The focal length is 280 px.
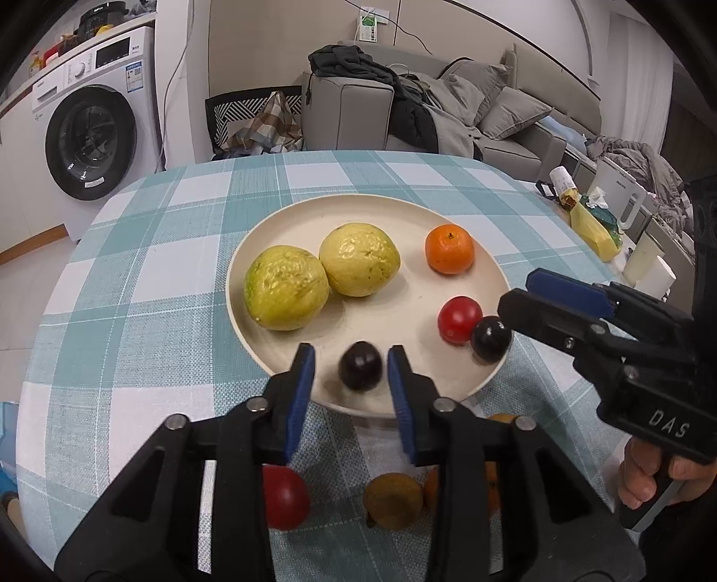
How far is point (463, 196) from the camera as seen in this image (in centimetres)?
33.6

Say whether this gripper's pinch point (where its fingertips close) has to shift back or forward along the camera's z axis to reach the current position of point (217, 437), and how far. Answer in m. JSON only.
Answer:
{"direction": "back", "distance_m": 0.065}

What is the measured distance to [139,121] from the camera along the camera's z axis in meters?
0.633

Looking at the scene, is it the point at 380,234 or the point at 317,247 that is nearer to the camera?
the point at 380,234

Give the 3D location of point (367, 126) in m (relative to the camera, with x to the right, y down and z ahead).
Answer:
(0.058, -0.501, 0.796)

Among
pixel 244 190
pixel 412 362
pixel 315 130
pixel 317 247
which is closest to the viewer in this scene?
pixel 412 362

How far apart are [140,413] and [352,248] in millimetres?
163

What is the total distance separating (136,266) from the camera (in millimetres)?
191

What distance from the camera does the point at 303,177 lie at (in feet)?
1.058

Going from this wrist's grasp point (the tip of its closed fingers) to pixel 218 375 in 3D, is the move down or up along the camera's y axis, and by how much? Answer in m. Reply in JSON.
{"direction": "down", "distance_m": 0.020}

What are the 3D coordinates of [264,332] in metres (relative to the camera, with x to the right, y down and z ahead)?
(-0.050, 0.030, 0.156)

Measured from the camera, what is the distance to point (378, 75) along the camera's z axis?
722mm

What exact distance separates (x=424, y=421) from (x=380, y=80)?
957mm

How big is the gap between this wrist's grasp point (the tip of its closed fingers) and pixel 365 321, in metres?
0.047

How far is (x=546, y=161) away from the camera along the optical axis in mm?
1104

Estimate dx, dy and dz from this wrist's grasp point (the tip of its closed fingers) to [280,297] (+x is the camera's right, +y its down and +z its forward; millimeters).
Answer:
(-33, -27, 1)

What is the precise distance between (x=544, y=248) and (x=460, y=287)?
0.171m

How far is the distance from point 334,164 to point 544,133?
1.399 m

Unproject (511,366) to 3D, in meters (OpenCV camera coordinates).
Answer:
(0.113, 0.060, 0.162)

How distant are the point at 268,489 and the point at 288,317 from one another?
83 millimetres

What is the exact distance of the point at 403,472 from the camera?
0.373ft

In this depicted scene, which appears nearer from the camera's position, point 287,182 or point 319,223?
point 319,223

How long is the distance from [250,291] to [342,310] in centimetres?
6.6

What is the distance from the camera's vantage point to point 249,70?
1.039 metres

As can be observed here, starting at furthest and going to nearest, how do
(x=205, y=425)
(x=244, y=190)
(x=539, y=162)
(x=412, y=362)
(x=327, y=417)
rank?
1. (x=539, y=162)
2. (x=244, y=190)
3. (x=412, y=362)
4. (x=327, y=417)
5. (x=205, y=425)

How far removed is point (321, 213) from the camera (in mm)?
234
